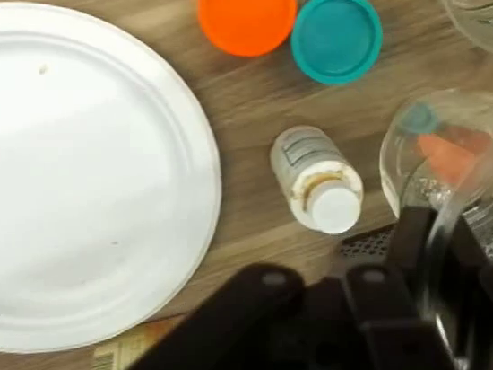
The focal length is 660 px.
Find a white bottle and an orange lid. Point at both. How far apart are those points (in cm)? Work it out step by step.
White bottle: at (320, 180), depth ≈ 35.5 cm
Orange lid: at (248, 3), depth ≈ 34.3 cm
Offset across the image ≈ 10.0 cm
Depth offset = 35.5 − 34.3 = 1.2 cm
Distance = √(offset across the image² + depth offset²) = √(10.0² + 1.2²) = 10.1 cm
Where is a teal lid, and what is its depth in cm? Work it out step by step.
Position in the image: (335, 39)
Opposite edges: (295, 23), (379, 52)
Size in pixels = √((379 − 295)² + (52 − 23)²) = 89 px
Actual size ≈ 4.9 cm
Depth = focal length × actual size / size in pixels = 660 × 4.9 / 89 = 36.3 cm
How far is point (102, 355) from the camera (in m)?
0.424
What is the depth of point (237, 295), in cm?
11.8
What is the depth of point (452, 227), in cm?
15.3
